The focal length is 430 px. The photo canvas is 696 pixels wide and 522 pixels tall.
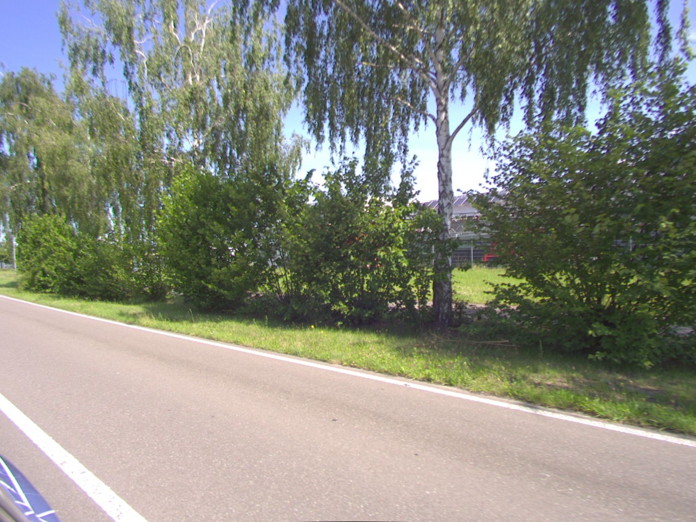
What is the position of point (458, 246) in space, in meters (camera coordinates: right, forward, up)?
(2.05, 7.98, 0.25)

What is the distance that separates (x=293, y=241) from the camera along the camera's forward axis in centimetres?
964

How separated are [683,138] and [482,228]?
273cm

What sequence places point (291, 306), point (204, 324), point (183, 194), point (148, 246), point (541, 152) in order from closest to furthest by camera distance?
point (541, 152) < point (204, 324) < point (291, 306) < point (183, 194) < point (148, 246)

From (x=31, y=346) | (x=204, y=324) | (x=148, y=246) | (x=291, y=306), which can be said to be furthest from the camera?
(x=148, y=246)

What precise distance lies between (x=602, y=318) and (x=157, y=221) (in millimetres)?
14311

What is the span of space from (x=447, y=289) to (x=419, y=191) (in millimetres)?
2248

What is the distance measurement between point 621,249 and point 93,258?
19405 mm

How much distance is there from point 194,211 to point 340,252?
5.30 metres

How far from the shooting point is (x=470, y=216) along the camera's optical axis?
7.40 metres

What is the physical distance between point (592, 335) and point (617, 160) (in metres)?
2.61

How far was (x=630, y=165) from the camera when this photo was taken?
5345 mm

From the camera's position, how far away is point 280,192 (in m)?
9.90

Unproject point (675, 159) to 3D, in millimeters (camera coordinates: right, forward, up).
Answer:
(4198, 5492, 1266)

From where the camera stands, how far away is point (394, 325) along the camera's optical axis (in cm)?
954

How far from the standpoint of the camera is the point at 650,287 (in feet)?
17.9

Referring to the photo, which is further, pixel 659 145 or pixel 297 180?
pixel 297 180

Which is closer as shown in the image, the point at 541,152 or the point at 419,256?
the point at 541,152

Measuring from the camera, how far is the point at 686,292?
5.06m

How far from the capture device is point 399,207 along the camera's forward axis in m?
8.98

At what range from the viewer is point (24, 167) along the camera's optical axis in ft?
91.0

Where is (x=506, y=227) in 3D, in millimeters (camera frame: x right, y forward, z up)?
(2712, 7381, 554)

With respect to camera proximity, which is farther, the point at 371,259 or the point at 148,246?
the point at 148,246
